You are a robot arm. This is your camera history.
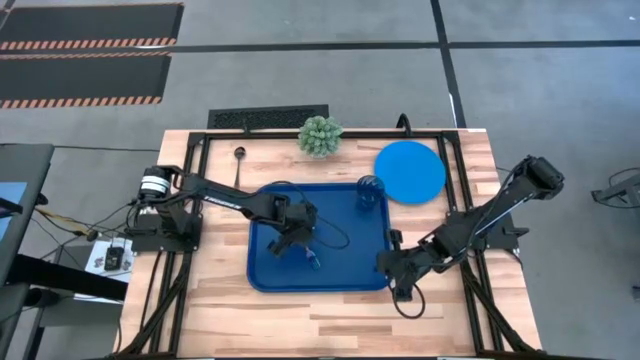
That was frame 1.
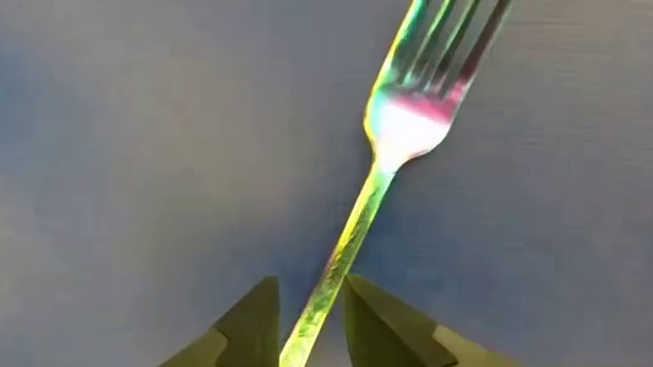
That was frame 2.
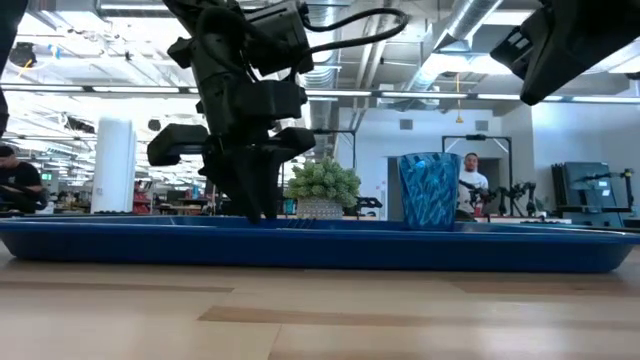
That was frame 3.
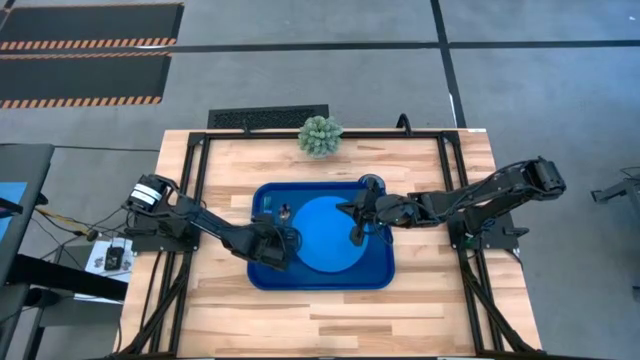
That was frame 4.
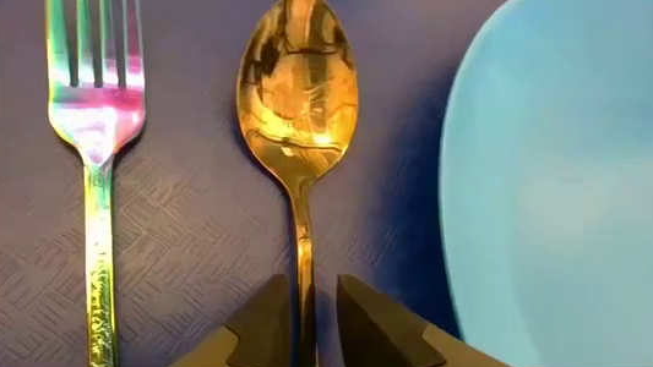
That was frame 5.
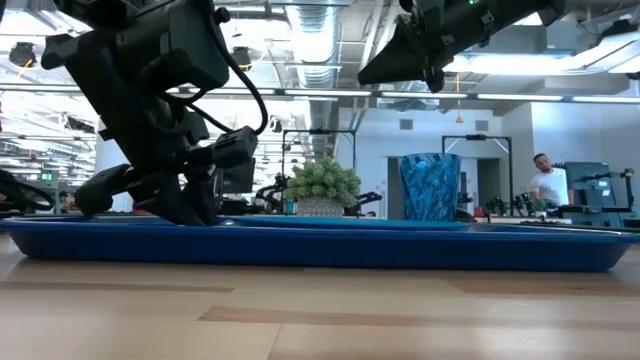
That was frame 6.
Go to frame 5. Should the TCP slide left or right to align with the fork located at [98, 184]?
Left
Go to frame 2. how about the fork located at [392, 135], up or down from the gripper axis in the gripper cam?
Up
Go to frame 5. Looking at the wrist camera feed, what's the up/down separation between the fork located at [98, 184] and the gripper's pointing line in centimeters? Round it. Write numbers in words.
Three centimetres up
